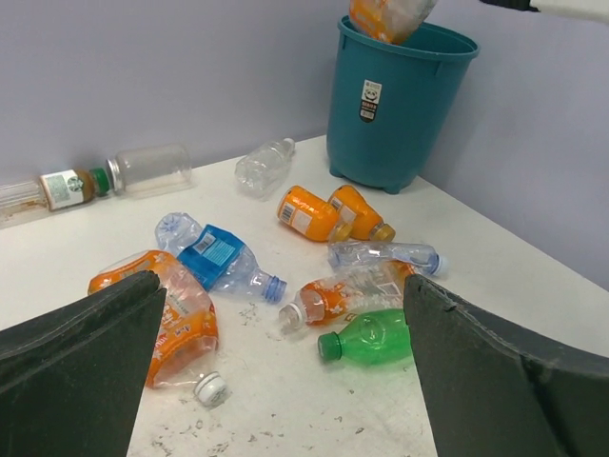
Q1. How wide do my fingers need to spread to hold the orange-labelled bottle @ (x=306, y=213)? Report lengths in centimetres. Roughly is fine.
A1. I'd put it at 6 cm.

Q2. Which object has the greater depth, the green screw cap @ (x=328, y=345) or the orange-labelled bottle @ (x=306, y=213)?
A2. I think the orange-labelled bottle.

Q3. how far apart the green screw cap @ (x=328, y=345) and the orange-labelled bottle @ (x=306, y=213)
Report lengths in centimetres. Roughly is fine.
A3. Roughly 23 cm in a straight line.

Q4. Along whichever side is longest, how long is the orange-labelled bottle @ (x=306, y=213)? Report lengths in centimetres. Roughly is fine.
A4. Estimated 12 cm.

